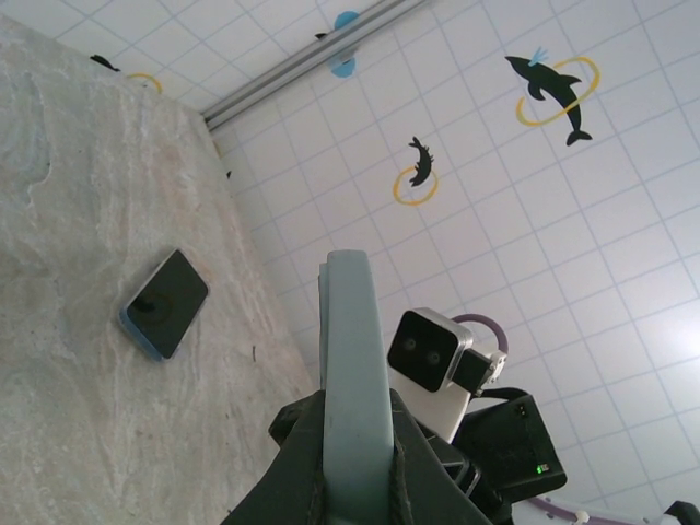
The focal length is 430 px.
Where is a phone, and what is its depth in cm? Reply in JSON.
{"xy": [156, 317], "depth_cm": 44.5}
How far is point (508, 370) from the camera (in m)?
0.728
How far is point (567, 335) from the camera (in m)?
0.702
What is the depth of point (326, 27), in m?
0.734
